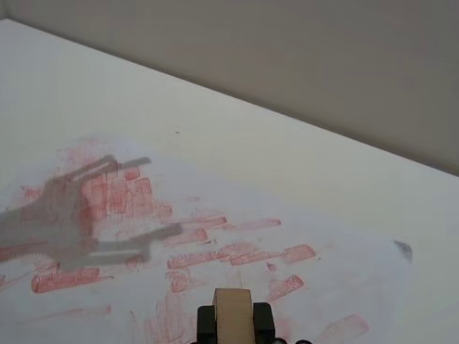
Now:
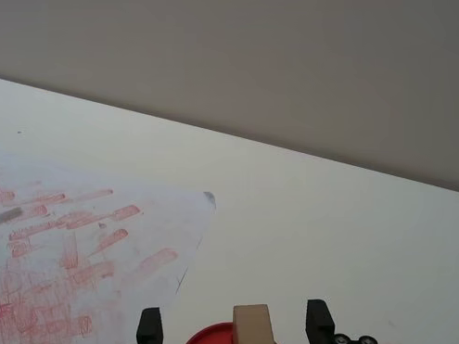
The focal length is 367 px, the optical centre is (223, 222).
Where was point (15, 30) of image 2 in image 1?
[184, 22]
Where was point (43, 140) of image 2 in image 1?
[200, 146]
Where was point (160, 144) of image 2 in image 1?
[333, 167]
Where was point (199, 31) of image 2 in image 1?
[418, 36]
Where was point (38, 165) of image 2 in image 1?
[196, 176]
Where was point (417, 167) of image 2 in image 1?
out of view
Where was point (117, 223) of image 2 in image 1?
[289, 267]
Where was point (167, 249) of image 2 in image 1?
[353, 315]
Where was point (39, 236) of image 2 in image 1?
[200, 269]
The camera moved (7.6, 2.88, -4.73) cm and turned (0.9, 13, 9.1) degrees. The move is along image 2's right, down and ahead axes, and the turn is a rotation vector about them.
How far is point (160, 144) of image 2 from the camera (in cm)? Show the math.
Same point in image 1: (333, 167)
Lens distortion: small
With the camera's turn undone = (333, 167) rotated by (-0.9, -13, -9.1) degrees = (238, 165)
Parallax in x = 238 − 160 = 78 px
Pixels from centre = 238 − 223 = 15 px
Depth = (focal length × move right − pixels from centre × move ahead) / parallax = (367 × 7.6 − 15 × (-4.73)) / 78 = (2789.2 − (-70.95)) / 78 = 2860.15 / 78 = 36.7 cm
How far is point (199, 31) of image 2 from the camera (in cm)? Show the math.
Same point in image 1: (418, 36)
Lens distortion: small
With the camera's turn undone = (418, 36) rotated by (-0.9, -13, -9.1) degrees = (293, 37)
Parallax in x = 293 − 199 = 94 px
Pixels from centre = 293 − 223 = 70 px
Depth = (focal length × move right − pixels from centre × move ahead) / parallax = (367 × 7.6 − 70 × (-4.73)) / 94 = (2789.2 − (-331.1)) / 94 = 3120.3 / 94 = 33.2 cm
